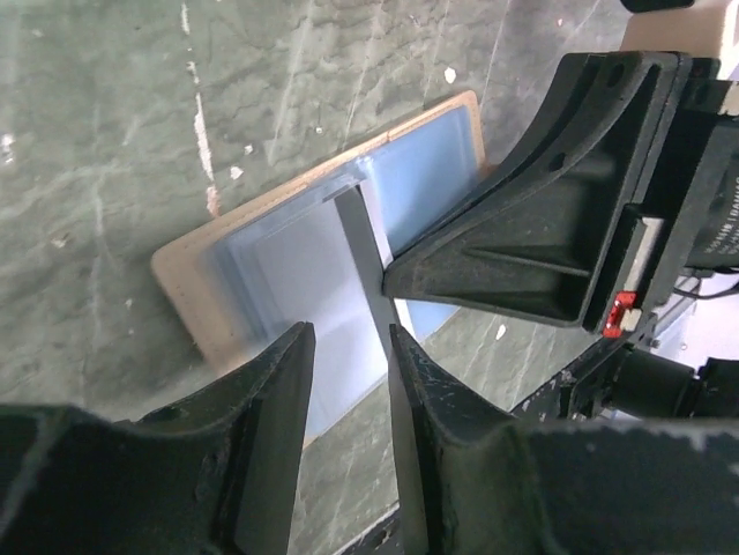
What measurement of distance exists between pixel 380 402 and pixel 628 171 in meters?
0.149

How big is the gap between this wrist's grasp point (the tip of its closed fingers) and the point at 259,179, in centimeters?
6.5

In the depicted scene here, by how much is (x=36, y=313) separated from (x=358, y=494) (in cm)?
17.5

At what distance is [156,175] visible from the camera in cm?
13.2

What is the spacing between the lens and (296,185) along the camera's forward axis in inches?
6.43

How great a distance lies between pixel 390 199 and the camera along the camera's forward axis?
0.190 m

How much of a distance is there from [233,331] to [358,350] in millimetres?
57

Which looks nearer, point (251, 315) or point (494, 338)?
point (251, 315)

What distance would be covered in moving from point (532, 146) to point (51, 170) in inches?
6.38

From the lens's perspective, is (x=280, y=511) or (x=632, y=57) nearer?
(x=280, y=511)

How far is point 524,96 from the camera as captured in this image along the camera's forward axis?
243 millimetres

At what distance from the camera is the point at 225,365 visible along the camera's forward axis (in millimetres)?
161

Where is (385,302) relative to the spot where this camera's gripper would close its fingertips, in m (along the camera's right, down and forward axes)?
(0.006, -0.009, 0.047)

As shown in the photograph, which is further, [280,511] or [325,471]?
[325,471]

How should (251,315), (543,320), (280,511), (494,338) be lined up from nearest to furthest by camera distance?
1. (280,511)
2. (251,315)
3. (543,320)
4. (494,338)

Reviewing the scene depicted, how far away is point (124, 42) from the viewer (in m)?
0.118

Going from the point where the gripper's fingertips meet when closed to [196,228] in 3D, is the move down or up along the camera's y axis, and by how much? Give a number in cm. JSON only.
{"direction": "up", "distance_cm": 3.5}

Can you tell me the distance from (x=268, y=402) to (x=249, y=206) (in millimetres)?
86

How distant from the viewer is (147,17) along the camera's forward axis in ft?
0.394

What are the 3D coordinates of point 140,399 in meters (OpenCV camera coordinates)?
(-0.074, 0.038, 0.145)

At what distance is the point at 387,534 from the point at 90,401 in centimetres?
19.4

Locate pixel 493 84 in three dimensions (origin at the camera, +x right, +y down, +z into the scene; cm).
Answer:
(6.2, -9.7, 22.4)

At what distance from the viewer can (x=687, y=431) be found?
34 millimetres

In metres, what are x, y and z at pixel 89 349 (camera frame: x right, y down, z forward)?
(-0.082, 0.020, 0.131)

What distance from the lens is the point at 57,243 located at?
4.71 inches

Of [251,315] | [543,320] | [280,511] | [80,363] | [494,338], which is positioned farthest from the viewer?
[494,338]

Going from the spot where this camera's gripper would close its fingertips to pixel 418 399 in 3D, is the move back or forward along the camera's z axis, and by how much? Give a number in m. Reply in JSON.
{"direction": "back", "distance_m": 0.064}
